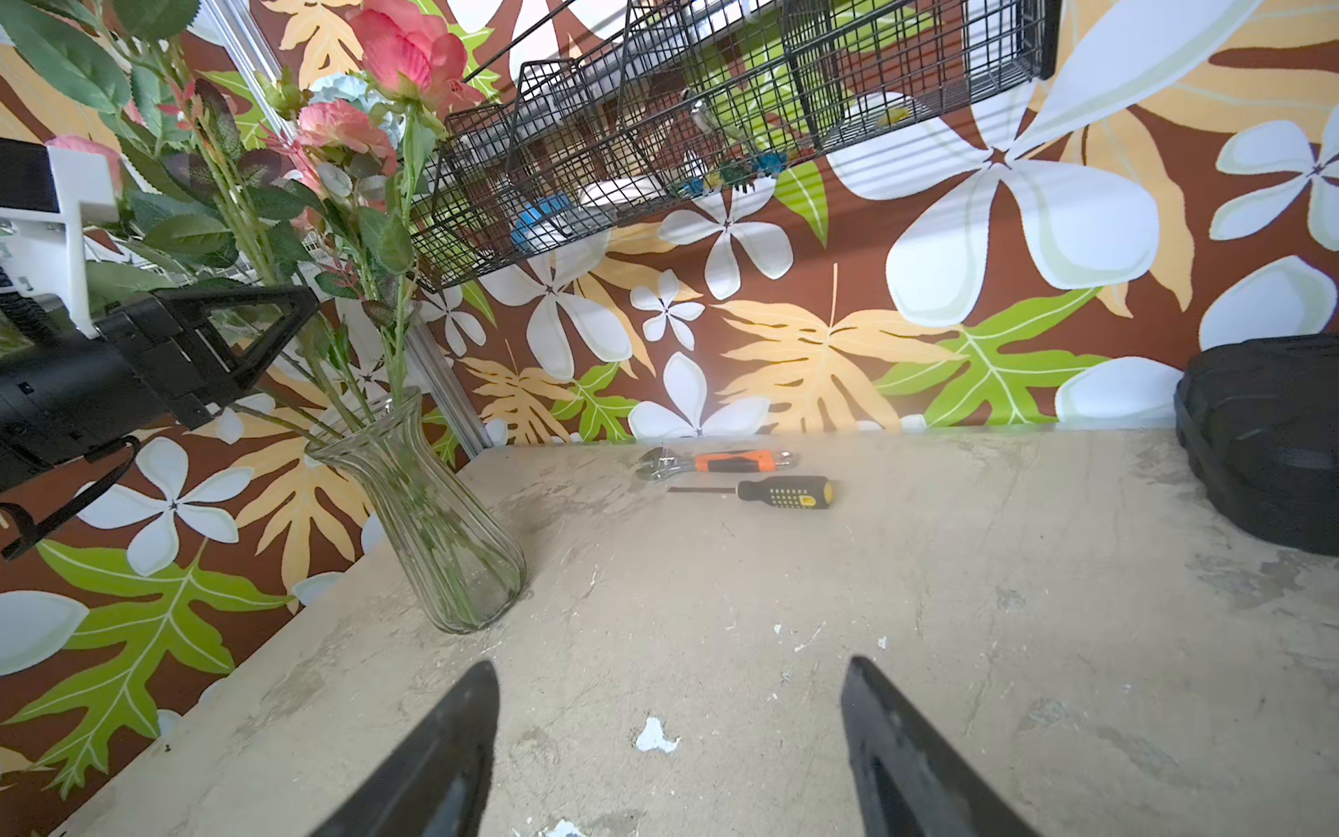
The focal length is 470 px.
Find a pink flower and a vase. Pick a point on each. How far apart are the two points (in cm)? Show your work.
Pink flower: pixel (415, 56), depth ≈ 32.6 cm
Vase: pixel (462, 559), depth ≈ 46.1 cm
Gap across the image ≈ 36.5 cm
Depth gap = 46.1 − 32.6 = 13.5 cm
Total distance = √(gap across the image² + depth gap²) = √(36.5² + 13.5²) = 38.9 cm
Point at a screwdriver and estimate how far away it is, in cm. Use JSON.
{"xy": [788, 492], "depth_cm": 43.4}
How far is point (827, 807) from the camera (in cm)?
25.2
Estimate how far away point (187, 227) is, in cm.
34.5
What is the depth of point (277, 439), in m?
0.653
